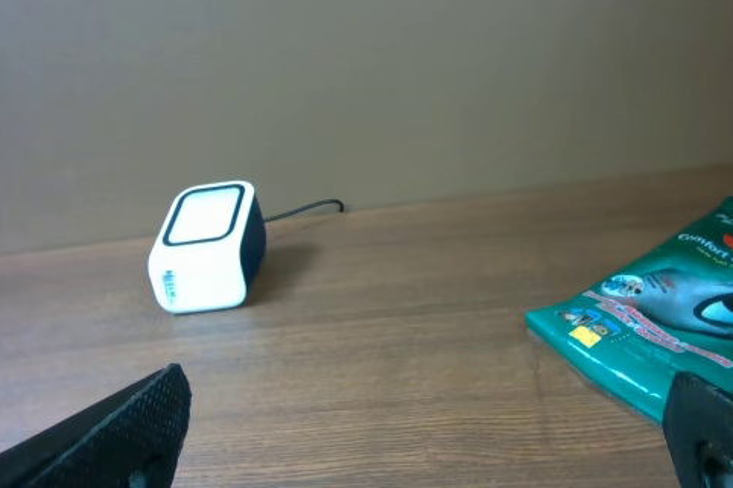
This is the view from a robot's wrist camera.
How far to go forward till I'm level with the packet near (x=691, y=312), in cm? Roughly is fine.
approx. 23 cm

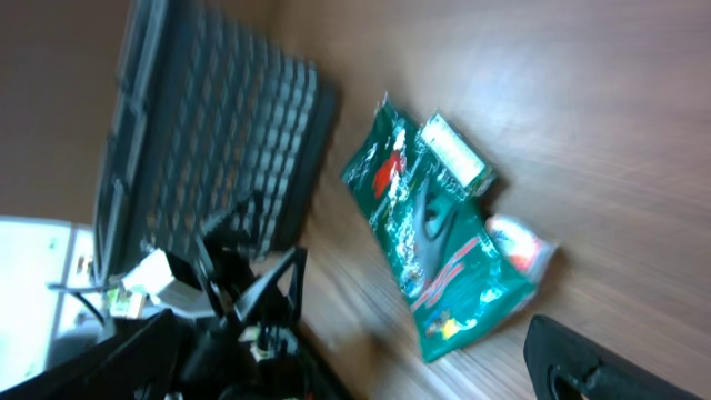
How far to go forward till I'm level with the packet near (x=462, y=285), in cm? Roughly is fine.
approx. 20 cm

